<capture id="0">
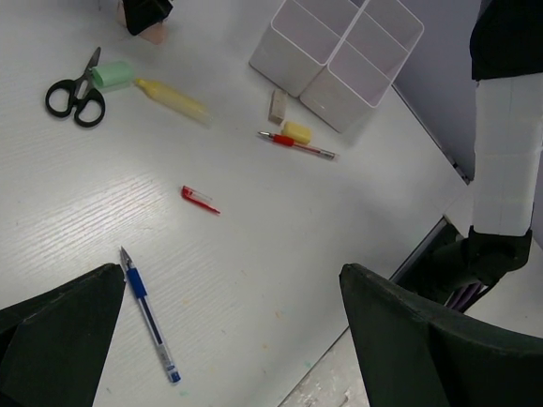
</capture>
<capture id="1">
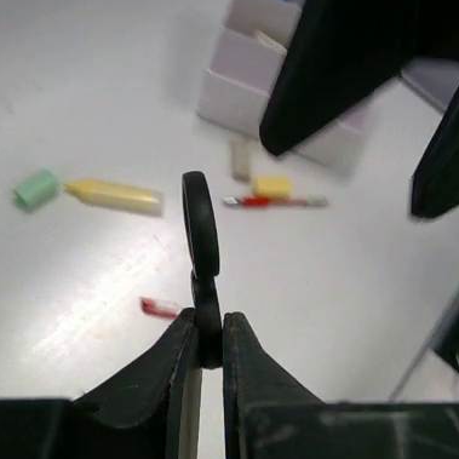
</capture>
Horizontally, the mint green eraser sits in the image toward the left.
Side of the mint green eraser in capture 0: left.
